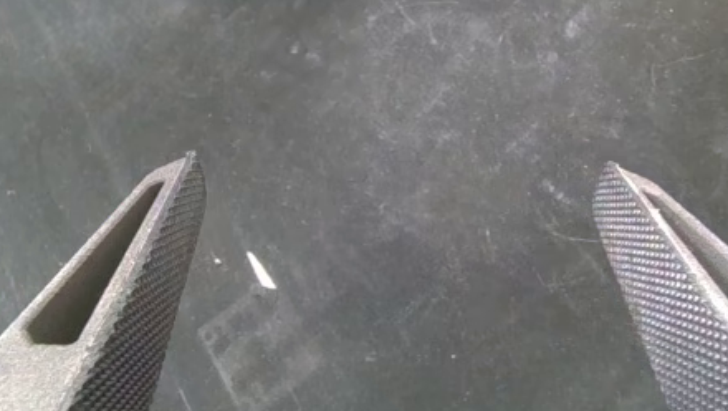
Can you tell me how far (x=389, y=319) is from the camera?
0.230 meters

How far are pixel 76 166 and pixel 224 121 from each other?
0.314ft

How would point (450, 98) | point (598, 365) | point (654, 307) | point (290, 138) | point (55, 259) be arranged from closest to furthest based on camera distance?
point (654, 307) → point (598, 365) → point (450, 98) → point (290, 138) → point (55, 259)

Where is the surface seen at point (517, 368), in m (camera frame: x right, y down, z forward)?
(0.060, 0.064, 0.210)

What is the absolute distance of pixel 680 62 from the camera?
221 millimetres

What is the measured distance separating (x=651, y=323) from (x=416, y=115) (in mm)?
167

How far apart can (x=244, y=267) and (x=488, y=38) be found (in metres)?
0.157

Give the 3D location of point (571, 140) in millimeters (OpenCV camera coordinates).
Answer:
(87, -27, 226)

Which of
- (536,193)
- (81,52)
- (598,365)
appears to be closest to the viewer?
(598,365)

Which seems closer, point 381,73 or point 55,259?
point 381,73

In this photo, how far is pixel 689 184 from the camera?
0.684 ft

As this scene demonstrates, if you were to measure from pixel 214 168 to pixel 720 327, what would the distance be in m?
0.239

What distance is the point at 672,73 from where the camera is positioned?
220 millimetres

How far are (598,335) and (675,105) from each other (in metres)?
0.098

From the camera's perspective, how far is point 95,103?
1.026 feet

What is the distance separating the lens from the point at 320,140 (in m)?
0.262

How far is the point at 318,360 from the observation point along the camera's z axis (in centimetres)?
23.5

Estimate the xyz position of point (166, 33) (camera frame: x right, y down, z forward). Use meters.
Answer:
(-0.115, -0.099, 0.309)

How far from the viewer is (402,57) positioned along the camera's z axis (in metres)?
0.260

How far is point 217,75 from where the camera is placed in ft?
0.953

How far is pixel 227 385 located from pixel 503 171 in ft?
0.513

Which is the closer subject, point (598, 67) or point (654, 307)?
point (654, 307)

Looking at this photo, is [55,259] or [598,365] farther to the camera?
[55,259]
